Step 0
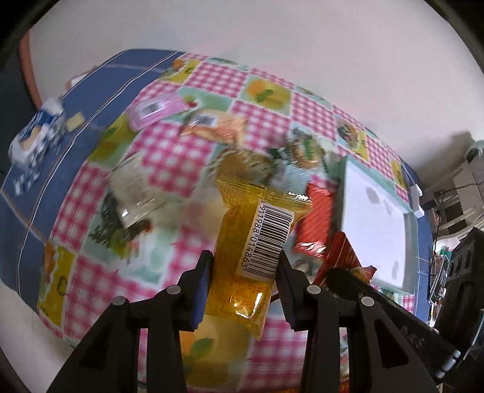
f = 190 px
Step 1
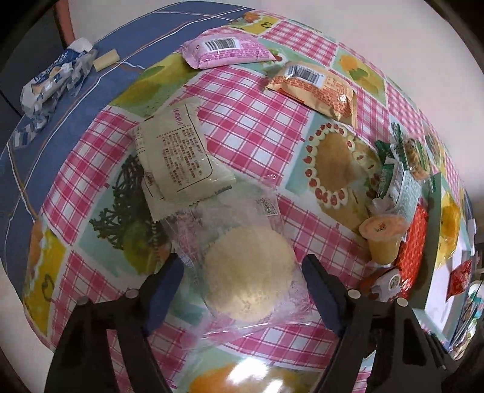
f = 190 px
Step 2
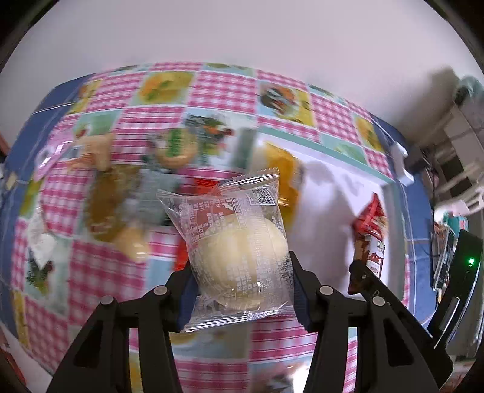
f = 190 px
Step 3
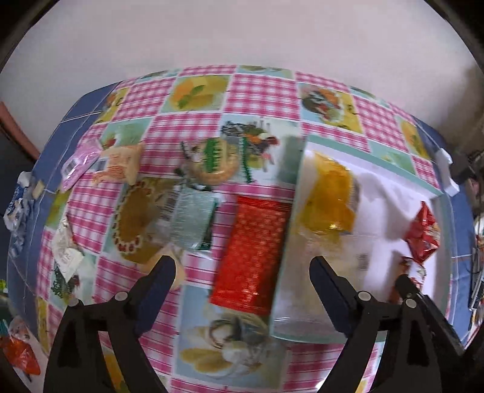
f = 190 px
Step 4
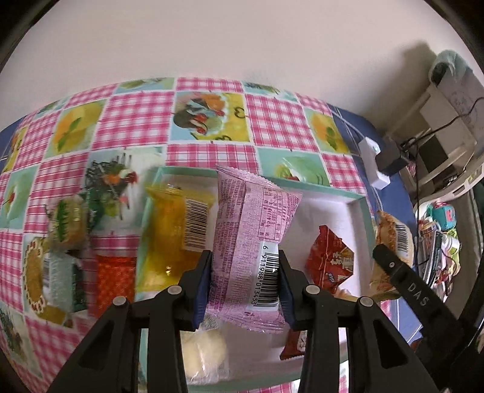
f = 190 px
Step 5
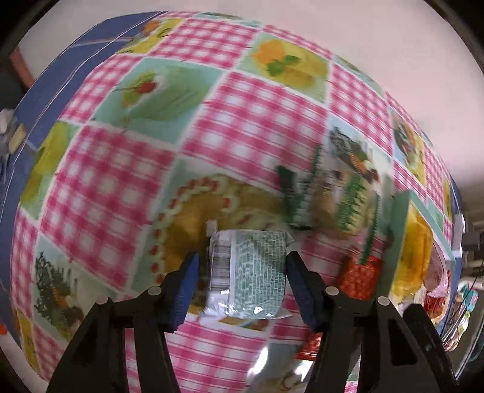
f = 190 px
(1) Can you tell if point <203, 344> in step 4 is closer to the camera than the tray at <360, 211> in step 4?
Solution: Yes
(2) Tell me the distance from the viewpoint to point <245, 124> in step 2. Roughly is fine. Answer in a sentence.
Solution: The camera is separated from point <245, 124> in step 2 by 0.29 metres.
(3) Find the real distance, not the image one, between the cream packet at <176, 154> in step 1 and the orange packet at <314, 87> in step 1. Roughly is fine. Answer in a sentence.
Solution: The vector from the cream packet at <176, 154> in step 1 to the orange packet at <314, 87> in step 1 has a length of 0.14 metres.
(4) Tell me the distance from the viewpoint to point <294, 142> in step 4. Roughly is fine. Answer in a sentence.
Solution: Relative to the camera, point <294, 142> in step 4 sits at a depth of 0.29 metres.
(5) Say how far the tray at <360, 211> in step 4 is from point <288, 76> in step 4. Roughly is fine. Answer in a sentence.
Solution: distance from the tray at <360, 211> in step 4 to point <288, 76> in step 4 is roughly 0.31 metres
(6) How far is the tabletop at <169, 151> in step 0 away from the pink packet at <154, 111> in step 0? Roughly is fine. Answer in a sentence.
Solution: distance from the tabletop at <169, 151> in step 0 to the pink packet at <154, 111> in step 0 is roughly 0.07 metres
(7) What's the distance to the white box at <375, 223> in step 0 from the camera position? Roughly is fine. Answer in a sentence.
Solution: Relative to the camera, the white box at <375, 223> in step 0 sits at a depth of 0.32 metres.
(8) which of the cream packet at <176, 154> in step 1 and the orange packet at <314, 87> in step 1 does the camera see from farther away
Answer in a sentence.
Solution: Of the two, the cream packet at <176, 154> in step 1 and the orange packet at <314, 87> in step 1, the farther is the orange packet.
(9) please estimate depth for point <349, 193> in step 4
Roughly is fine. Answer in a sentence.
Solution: Relative to the camera, point <349, 193> in step 4 sits at a depth of 0.24 metres.
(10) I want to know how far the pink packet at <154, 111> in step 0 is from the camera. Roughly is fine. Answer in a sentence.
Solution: The pink packet at <154, 111> in step 0 appears at a camera distance of 0.24 metres.
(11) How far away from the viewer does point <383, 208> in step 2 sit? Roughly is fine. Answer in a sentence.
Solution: The depth of point <383, 208> in step 2 is 0.28 metres.
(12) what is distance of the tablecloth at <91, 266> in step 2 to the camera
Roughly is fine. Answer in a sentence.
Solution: The tablecloth at <91, 266> in step 2 has a depth from the camera of 0.17 metres.
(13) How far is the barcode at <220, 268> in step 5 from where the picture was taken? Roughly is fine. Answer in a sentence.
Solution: The photo places the barcode at <220, 268> in step 5 at a depth of 0.11 metres.
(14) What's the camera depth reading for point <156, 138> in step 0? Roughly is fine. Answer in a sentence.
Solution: The camera depth at point <156, 138> in step 0 is 0.26 metres.
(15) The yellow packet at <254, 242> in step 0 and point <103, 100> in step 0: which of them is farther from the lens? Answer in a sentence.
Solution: For the yellow packet at <254, 242> in step 0 versus point <103, 100> in step 0, the deeper object is point <103, 100> in step 0.
